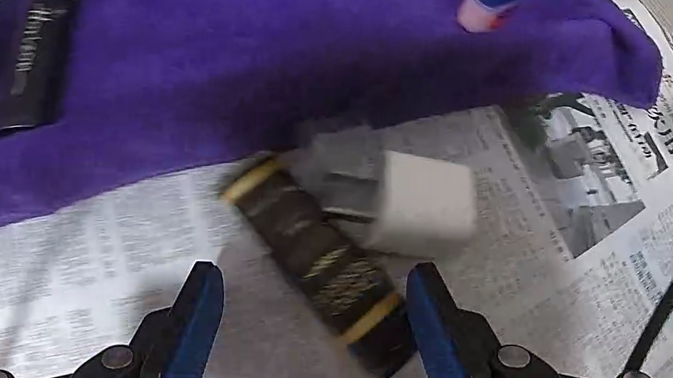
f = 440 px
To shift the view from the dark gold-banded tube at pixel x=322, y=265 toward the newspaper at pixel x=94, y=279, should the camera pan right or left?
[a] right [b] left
b
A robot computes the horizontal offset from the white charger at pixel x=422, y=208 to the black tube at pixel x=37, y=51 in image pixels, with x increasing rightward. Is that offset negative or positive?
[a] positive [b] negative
b
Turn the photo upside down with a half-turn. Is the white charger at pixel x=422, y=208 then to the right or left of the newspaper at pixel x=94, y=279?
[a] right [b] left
b
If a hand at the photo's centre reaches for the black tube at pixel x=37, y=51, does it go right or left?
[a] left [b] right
a
